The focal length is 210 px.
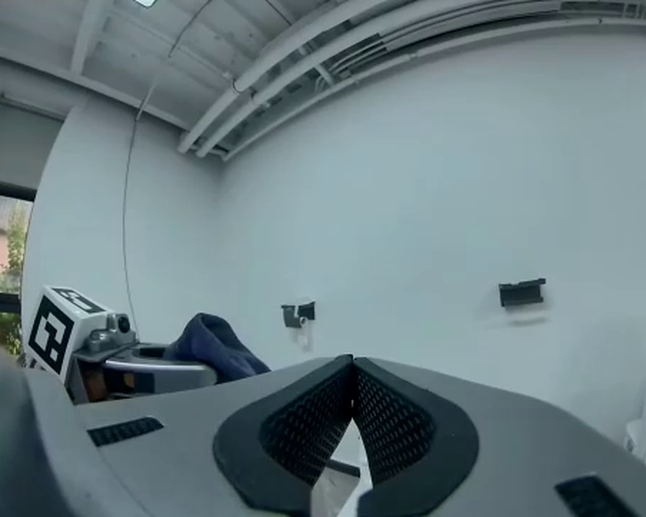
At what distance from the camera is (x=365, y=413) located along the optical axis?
0.281 ft

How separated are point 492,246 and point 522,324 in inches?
13.85

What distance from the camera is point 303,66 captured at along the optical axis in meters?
1.068

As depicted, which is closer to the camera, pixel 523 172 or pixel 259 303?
pixel 523 172

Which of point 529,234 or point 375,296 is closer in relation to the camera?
point 529,234

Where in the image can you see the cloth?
(219, 346)

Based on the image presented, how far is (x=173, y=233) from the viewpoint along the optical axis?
1.637 meters

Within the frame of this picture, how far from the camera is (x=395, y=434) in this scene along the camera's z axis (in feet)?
0.209

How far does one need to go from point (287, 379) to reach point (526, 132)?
126.2 centimetres

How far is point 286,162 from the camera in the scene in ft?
4.966

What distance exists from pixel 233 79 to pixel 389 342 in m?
1.872

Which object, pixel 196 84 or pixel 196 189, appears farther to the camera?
pixel 196 189

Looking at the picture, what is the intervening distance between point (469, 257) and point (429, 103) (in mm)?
870

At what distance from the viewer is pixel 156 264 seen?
150.0 cm

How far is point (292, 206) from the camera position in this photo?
1.417 metres

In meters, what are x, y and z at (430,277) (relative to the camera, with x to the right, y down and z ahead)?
(0.475, 0.088, 0.875)

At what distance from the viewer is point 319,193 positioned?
1.293 metres

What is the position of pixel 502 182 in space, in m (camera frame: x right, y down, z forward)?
(0.771, -0.337, 0.714)
